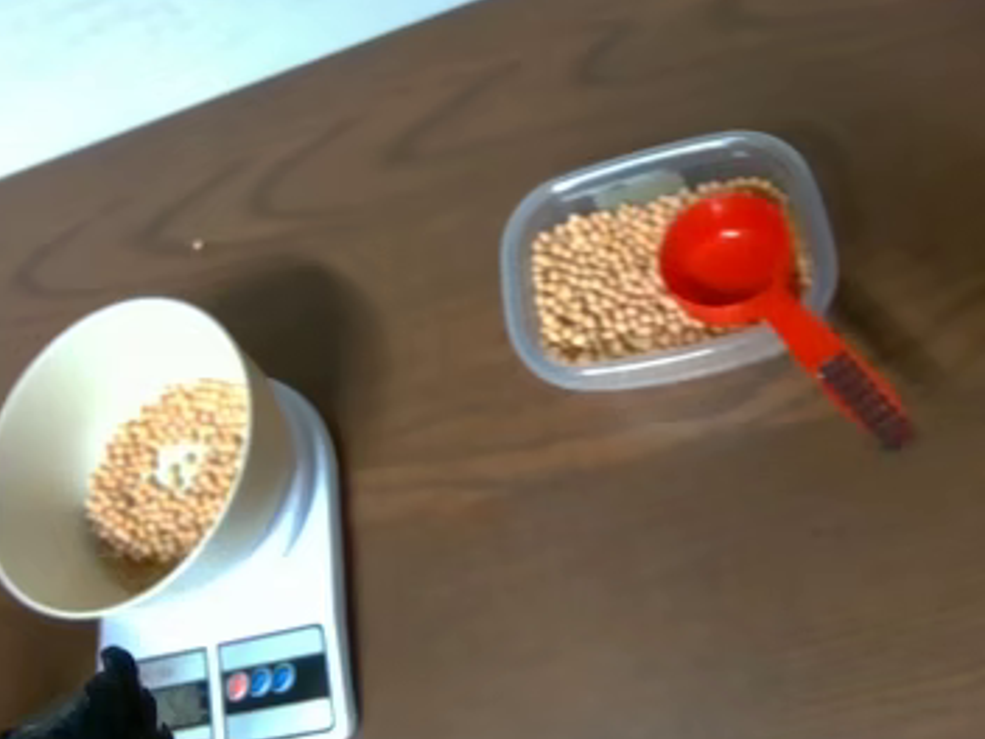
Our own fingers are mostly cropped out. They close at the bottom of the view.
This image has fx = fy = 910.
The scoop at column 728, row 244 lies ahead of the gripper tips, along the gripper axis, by 0.37 meters.
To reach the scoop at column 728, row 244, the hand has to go right.
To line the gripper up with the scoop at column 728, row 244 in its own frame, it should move 0.07 meters to the right and 0.05 meters down.
